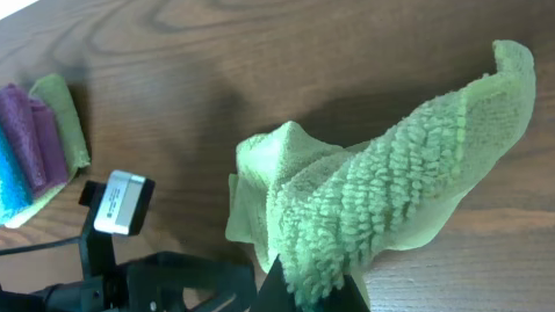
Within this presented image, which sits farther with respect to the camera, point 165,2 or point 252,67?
point 165,2

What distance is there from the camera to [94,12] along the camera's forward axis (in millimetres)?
490

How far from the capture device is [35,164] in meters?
0.413

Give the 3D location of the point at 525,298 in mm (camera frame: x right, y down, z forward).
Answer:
(150, 86, 221)

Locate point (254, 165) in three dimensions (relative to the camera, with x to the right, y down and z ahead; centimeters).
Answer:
(-1.7, 0.7, 30.3)

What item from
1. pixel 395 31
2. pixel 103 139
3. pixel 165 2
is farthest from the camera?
pixel 103 139

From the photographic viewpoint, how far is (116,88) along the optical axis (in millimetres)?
448

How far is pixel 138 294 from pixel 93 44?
37.2 centimetres

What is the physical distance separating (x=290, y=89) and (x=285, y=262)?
9.92 inches

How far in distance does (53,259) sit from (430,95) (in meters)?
0.461

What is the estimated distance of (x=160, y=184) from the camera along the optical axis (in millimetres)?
392

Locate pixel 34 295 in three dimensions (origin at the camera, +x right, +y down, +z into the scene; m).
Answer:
(-0.159, 0.091, 0.261)

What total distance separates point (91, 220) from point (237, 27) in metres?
0.213

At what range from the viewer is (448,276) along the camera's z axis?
0.802 feet

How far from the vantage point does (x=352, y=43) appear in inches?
11.63

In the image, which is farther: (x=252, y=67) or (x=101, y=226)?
(x=252, y=67)

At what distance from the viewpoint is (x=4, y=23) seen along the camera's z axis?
621 millimetres

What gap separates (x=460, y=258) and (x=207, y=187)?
22.3cm

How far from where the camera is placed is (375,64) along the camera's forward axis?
0.283 meters

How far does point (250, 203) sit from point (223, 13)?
194 millimetres

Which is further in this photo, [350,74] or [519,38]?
[350,74]

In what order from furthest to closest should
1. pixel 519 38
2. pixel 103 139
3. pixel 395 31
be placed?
1. pixel 103 139
2. pixel 395 31
3. pixel 519 38

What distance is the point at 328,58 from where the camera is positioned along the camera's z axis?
0.305 meters
